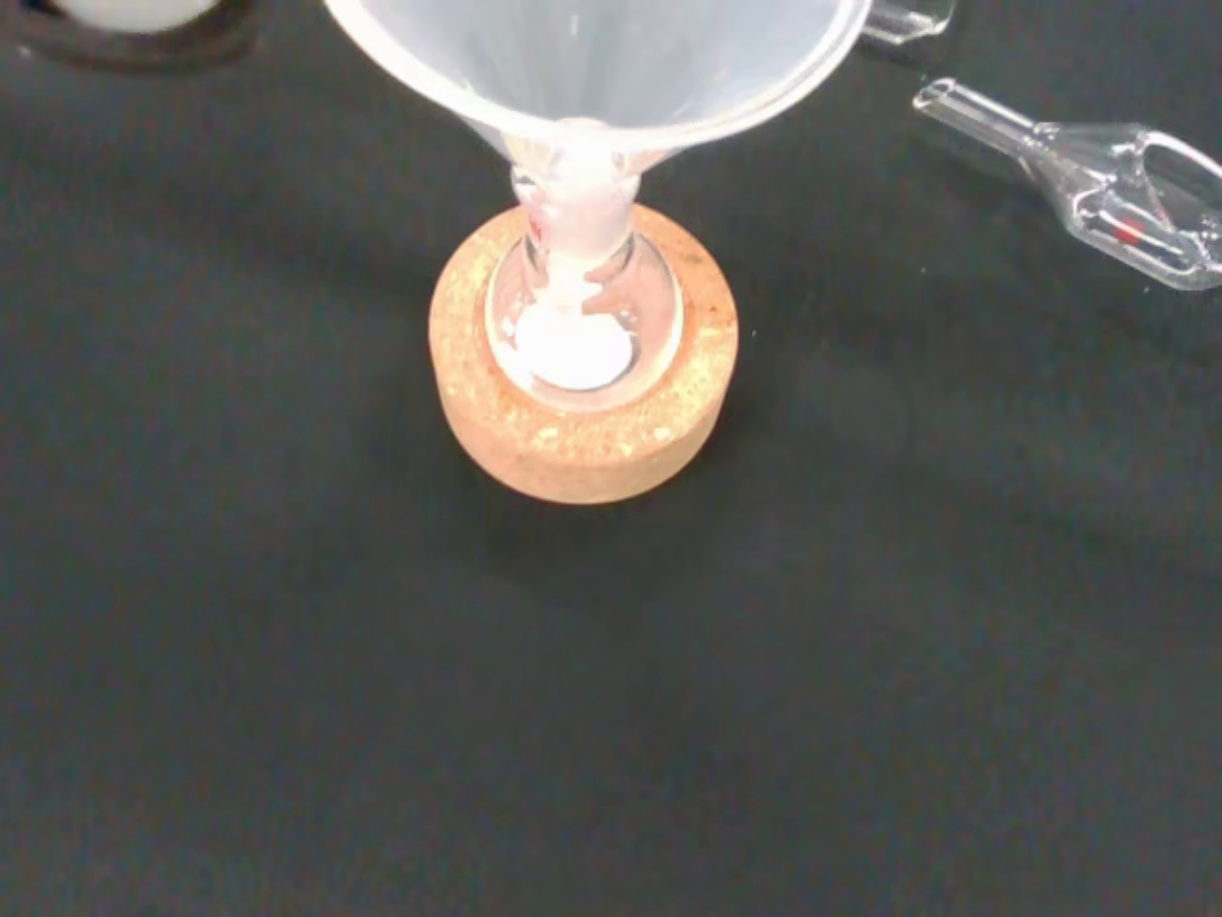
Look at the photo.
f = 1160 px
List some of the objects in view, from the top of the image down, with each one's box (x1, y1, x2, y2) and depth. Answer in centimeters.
- black ring: [0, 0, 258, 73]; 35.8 cm
- clear glass adapter: [915, 78, 1222, 290]; 33.5 cm
- white round object: [516, 306, 634, 392]; 28.4 cm

